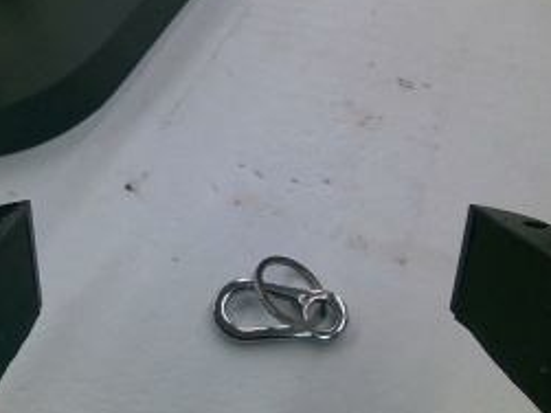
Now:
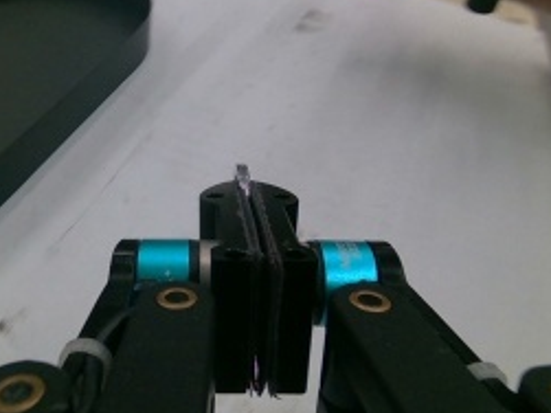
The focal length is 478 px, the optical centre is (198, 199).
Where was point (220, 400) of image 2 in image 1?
[335, 237]
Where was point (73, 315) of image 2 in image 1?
[190, 173]
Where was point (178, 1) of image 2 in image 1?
out of view
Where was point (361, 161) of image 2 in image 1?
[482, 5]
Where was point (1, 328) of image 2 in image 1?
[129, 188]
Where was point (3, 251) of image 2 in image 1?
[122, 127]
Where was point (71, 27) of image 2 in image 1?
out of view
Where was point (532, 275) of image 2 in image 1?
out of view
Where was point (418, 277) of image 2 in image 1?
out of view
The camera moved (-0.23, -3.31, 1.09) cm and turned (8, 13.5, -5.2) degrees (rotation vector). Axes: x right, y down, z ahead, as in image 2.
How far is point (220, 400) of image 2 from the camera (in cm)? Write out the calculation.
Match in image 1: (335, 237)
Lens distortion: small
Without the rotation = (335, 237) rotated by (-8, -13.5, 5.2) degrees = (214, 310)
Parallax in y = 310 - 400 = -90 px
Pixels from centre = 310 - 199 = 111 px
Depth = (focal length · move down - pixels from centre · move ahead) / parallax = (478 · (-3.31) - 111 · 1.09) / (-90) = (-1582.18 - 120.99) / (-90) = -1703.17 / (-90) = 18.9 cm
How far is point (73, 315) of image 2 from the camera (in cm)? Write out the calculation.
Match in image 1: (190, 173)
Lens distortion: small
Without the rotation = (190, 173) rotated by (-8, -13.5, 5.2) degrees = (74, 234)
Parallax in y = 234 - 315 = -81 px
Pixels from centre = 234 - 199 = 35 px
Depth = (focal length · move down - pixels from centre · move ahead) / parallax = (478 · (-3.31) - 35 · 1.09) / (-81) = (-1582.18 - 38.15) / (-81) = -1620.33 / (-81) = 20.0 cm
